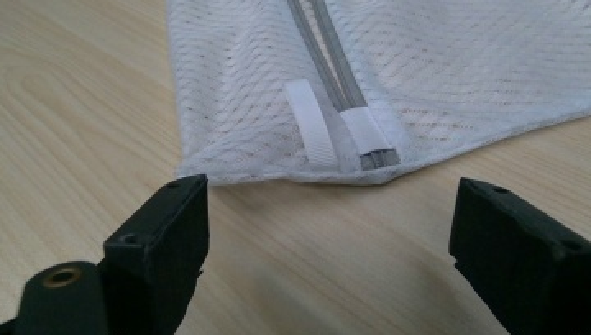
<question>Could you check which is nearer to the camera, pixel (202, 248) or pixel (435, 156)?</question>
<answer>Pixel (202, 248).</answer>
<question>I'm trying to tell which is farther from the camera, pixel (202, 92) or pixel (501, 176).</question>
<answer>Pixel (202, 92).</answer>
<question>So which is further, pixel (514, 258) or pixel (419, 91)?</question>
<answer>Pixel (419, 91).</answer>
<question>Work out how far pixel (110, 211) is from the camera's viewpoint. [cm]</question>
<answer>Around 13.4 centimeters.</answer>
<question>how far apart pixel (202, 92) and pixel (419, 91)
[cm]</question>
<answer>Around 9.2 centimeters.</answer>
